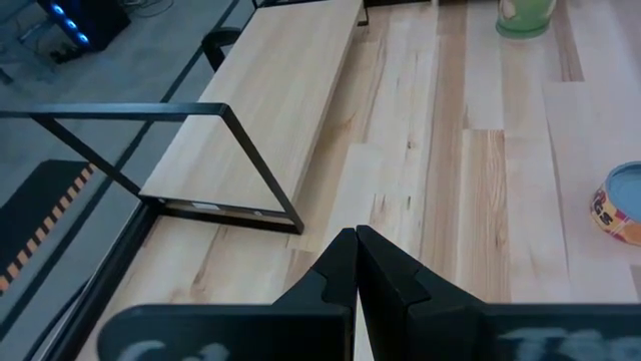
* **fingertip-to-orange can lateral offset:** 227 mm right
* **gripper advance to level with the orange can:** 144 mm
